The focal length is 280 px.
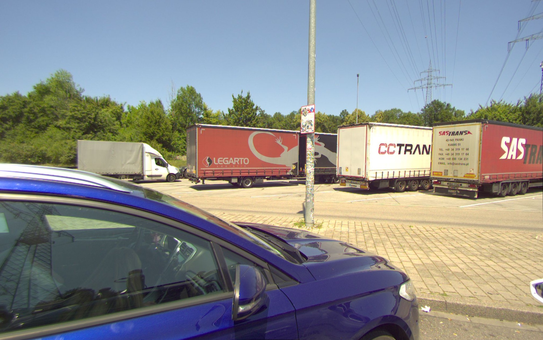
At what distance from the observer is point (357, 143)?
16253mm

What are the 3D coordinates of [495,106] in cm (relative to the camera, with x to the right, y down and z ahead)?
(2994, -846, 3765)

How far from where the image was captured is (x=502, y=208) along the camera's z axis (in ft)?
36.6

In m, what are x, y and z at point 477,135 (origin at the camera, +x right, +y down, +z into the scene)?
(10.36, -1.78, 14.15)

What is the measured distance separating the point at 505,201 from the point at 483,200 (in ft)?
3.40

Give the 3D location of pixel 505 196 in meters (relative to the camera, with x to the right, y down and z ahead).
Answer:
(12.42, 1.26, 14.89)

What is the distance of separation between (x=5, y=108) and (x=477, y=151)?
52.0 meters

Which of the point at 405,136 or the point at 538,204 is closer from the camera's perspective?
the point at 538,204

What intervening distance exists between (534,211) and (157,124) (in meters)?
37.7

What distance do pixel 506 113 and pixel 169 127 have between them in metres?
48.1

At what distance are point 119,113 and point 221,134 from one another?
3492cm

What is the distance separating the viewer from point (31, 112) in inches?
1528

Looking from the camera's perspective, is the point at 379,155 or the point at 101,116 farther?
the point at 101,116

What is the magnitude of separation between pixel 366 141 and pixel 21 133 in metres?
42.1

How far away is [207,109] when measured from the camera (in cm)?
4155

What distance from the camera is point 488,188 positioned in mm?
15174

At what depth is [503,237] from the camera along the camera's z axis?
18.7 feet

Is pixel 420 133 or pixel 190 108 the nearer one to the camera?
pixel 420 133

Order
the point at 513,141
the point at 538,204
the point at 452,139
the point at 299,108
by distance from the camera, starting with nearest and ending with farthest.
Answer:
the point at 299,108 < the point at 538,204 < the point at 452,139 < the point at 513,141

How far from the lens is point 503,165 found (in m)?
15.8

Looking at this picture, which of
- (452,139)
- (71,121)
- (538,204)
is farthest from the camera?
(71,121)

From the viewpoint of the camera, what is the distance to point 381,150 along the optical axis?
649 inches

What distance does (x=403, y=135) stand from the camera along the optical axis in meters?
17.4
